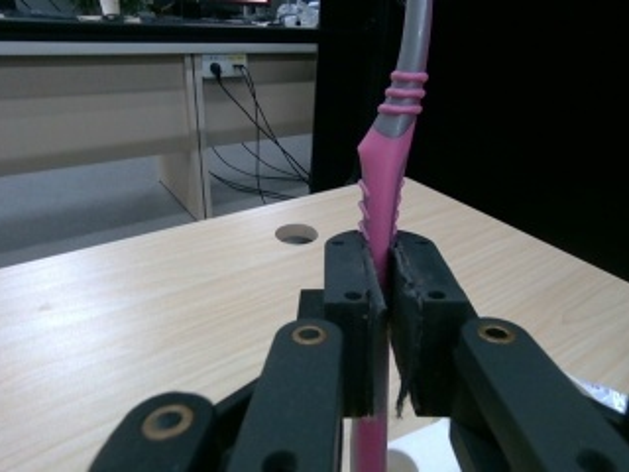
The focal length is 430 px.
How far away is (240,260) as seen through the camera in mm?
451

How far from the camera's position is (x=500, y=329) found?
2.76 inches

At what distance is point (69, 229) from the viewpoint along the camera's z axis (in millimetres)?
1852

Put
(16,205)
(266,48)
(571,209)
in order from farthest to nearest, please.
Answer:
(16,205) > (266,48) > (571,209)

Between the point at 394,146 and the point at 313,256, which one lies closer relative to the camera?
the point at 394,146

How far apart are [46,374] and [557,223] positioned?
0.838m

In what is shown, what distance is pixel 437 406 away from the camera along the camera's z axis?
78 mm

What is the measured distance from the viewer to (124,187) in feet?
7.313

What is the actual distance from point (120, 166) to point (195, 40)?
1.271 m

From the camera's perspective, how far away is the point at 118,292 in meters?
0.396

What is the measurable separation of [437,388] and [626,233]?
32.23 inches

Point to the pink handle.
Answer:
(378, 211)

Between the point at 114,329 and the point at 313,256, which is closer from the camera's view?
the point at 114,329

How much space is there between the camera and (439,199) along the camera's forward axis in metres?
0.618

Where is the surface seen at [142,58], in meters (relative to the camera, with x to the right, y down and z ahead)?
(-0.576, -0.600, 1.471)

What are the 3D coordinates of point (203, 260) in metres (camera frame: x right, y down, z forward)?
(-0.113, 0.025, 0.448)

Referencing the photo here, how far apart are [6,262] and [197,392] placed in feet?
5.493

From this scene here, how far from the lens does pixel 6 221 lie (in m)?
1.884
